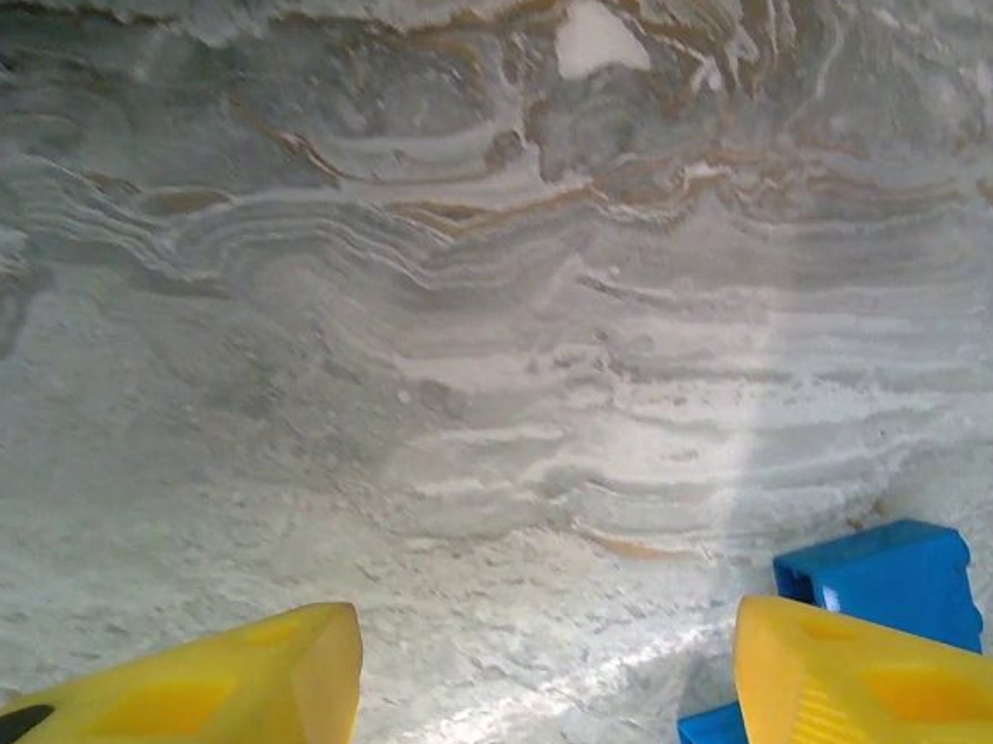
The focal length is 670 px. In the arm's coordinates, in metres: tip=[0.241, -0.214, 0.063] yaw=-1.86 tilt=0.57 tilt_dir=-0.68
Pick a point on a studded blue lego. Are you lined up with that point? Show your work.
Studded blue lego: at (895, 576)
Spot straight below the gripper: (489, 569)
Error right in the image ≈ 0.086 m
Error up in the image ≈ -0.004 m
Image right, in the arm's axes = (cos(yaw), sin(yaw)) = (cos(-1.86), sin(-1.86)) = (-0.285, -0.958)
Image up, in the arm's axes = (-sin(yaw), cos(yaw)) = (0.958, -0.285)
Move = error right · image right + error up · image up = 0.086 · (-0.285, -0.958) + (-0.004) · (0.958, -0.285) = (-0.028, -0.081) m
Target = tip + move = (0.241, -0.214) + (-0.028, -0.081) = (0.213, -0.295) m
Length of the move = √((-0.028)² + (-0.081)²) = 0.086 m
Lined up (within 0.02 m)? 0.086 ≥ 0.02, so no
